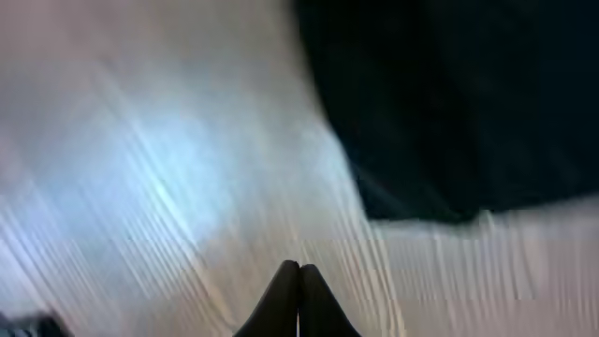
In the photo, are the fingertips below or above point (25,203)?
below
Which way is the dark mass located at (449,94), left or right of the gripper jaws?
right
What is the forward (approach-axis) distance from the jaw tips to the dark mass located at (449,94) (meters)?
0.145
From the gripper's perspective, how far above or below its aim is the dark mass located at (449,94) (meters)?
up by 0.026
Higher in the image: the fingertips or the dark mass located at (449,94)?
the dark mass located at (449,94)
